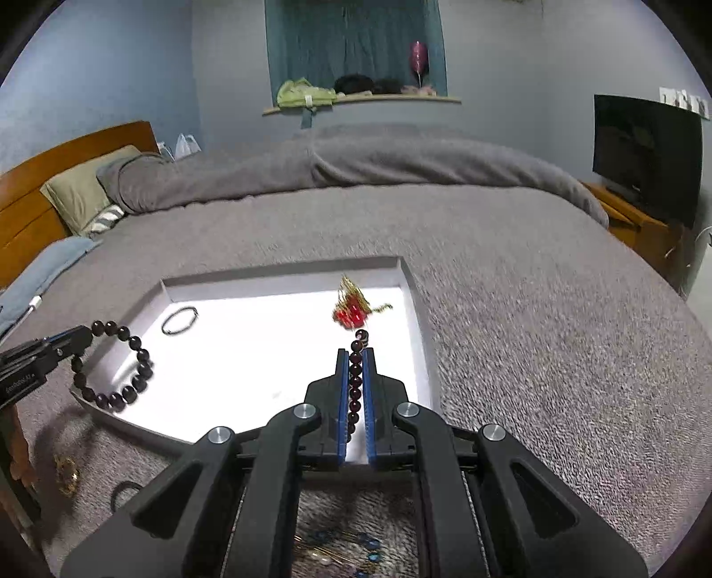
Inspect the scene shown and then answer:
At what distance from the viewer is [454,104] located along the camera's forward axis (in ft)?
5.607

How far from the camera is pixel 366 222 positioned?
0.438 metres

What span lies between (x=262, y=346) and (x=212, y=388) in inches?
2.25

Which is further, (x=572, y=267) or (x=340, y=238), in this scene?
(x=340, y=238)

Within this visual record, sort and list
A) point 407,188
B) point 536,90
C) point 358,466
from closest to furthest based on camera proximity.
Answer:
point 358,466 < point 407,188 < point 536,90

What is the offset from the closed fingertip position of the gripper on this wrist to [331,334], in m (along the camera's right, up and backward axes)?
(-0.019, 0.001, -0.094)

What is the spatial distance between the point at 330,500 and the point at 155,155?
1694 millimetres

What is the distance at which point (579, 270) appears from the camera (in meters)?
0.256

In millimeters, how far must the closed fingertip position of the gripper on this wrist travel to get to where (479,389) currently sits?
91

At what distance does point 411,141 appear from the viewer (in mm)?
633

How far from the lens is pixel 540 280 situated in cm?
25.1

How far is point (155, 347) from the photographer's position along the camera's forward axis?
0.229 m

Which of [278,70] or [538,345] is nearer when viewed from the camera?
[538,345]

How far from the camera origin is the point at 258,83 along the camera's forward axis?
1.710m

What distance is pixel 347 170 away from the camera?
25.24 inches

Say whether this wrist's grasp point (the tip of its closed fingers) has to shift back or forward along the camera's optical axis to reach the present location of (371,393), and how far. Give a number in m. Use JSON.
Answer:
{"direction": "back", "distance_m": 0.040}

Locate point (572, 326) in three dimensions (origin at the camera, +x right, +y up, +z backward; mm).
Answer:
(195, -31, -184)

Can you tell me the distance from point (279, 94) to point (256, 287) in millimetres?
2280

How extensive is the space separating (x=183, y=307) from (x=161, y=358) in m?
0.081

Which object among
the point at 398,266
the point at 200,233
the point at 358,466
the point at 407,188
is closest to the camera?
the point at 358,466

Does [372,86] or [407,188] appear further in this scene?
[372,86]

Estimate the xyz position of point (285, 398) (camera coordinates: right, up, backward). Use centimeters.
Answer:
(-4.7, -7.4, -17.5)

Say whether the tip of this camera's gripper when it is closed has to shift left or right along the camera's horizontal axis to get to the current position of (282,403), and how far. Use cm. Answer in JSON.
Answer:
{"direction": "left", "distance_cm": 4.9}

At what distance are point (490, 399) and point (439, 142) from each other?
2.172 ft

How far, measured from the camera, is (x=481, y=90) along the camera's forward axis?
1.582 m

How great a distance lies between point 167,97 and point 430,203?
2332 mm

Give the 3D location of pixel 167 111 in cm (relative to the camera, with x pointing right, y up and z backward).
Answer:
(-147.3, 143.6, -144.4)
